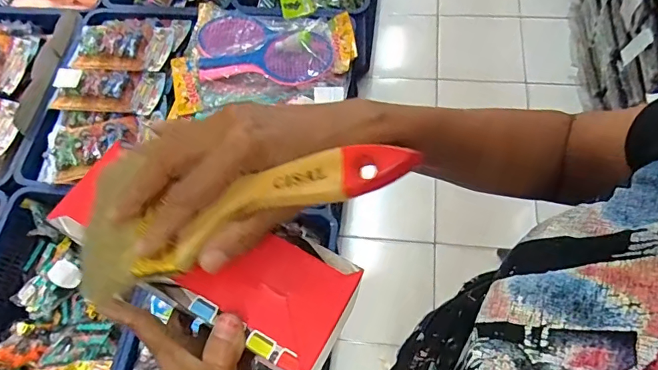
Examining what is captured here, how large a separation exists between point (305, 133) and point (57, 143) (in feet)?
3.803

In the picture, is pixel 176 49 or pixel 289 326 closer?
pixel 289 326

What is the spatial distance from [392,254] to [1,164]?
113.8 centimetres

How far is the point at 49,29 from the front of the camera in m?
1.448

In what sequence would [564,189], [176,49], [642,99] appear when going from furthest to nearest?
[176,49]
[642,99]
[564,189]

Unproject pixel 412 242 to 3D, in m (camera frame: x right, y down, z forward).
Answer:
(0.254, 0.173, 1.379)

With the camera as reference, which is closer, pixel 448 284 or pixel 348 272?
pixel 348 272

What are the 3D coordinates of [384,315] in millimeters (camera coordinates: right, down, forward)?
(174, 407, 1419)

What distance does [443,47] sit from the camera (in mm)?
1784

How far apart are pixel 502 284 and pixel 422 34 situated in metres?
1.809

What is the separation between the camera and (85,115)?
1.263 m

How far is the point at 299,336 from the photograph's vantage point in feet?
0.806

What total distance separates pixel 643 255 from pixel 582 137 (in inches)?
5.86

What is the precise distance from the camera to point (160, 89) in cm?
129.1

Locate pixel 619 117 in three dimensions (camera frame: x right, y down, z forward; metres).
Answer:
(0.210, -0.049, 0.329)

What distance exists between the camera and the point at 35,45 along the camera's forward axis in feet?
4.340

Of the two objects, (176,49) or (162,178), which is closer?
(162,178)

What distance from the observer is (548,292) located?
0.244 meters

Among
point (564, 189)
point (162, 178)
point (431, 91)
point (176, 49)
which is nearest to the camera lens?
point (162, 178)

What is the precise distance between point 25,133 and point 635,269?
143.4cm

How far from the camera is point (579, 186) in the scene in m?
0.343

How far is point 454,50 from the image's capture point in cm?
178.7

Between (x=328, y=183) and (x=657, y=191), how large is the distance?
0.576ft
